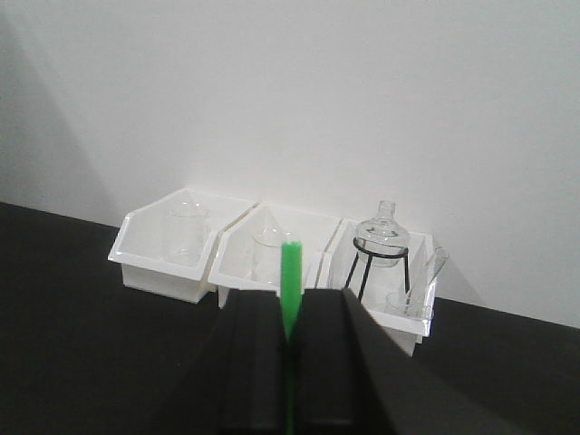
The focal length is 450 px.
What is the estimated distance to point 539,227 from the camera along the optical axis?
2.390 ft

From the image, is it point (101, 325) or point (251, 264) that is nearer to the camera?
point (101, 325)

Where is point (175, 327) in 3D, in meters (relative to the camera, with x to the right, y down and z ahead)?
(-0.158, 0.172, 0.620)

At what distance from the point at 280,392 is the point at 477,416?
35 mm

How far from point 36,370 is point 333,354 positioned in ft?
1.78

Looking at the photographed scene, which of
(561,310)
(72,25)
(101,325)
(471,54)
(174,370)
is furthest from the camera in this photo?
(72,25)

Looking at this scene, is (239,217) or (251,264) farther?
(239,217)

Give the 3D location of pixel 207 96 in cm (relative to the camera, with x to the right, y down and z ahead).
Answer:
(-14.9, -19.4, 81.8)

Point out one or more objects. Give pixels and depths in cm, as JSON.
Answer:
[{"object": "green spoon", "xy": [292, 288], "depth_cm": 11.2}]

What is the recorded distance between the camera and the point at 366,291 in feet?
2.31

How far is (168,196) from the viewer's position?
817mm

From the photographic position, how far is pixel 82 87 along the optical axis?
88.0 centimetres

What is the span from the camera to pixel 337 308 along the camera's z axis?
0.339ft

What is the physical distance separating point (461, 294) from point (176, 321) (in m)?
0.48

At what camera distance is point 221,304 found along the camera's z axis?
676mm

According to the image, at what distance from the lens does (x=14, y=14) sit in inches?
34.74

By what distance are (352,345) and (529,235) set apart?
74.6cm

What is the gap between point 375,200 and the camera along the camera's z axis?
2.583 ft
